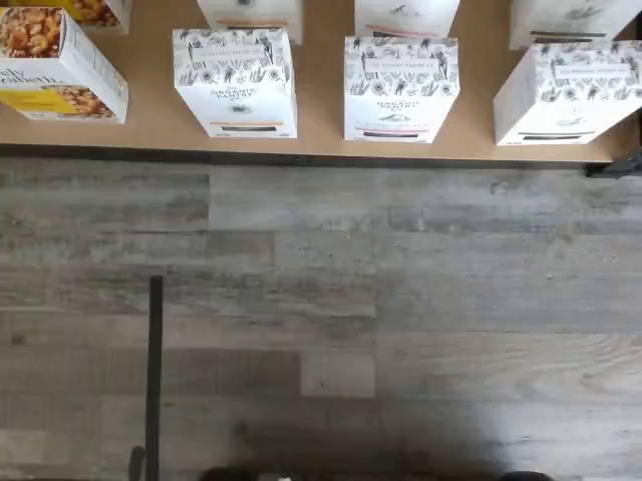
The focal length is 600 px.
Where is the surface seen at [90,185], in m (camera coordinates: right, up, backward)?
(-0.351, 0.096, -0.893)

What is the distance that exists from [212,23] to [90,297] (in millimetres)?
417

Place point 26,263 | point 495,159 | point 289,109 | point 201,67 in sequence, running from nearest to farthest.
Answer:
point 201,67, point 289,109, point 495,159, point 26,263

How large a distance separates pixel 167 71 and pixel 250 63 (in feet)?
0.80

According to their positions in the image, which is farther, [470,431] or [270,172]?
[270,172]

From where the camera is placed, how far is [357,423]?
2.759ft

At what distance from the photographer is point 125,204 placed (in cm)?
88.9

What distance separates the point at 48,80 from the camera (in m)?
0.68

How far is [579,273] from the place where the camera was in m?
0.86

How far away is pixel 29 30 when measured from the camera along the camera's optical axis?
0.64 metres

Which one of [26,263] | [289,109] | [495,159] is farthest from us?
[26,263]

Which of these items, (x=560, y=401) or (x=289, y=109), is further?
(x=560, y=401)

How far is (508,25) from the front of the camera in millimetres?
841

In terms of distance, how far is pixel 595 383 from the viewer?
843 mm

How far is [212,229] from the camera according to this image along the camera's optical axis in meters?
0.88

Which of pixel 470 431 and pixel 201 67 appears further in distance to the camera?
pixel 470 431

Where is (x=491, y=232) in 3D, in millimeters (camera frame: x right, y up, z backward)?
(232, 27, -871)

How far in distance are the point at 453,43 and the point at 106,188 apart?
538mm

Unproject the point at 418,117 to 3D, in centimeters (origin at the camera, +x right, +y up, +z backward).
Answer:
(10.4, 15.6, -70.8)

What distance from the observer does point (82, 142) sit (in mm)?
826

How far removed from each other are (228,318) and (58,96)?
14.16 inches

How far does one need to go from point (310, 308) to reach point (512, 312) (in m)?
0.28

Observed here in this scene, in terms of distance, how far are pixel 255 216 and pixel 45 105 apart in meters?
0.30
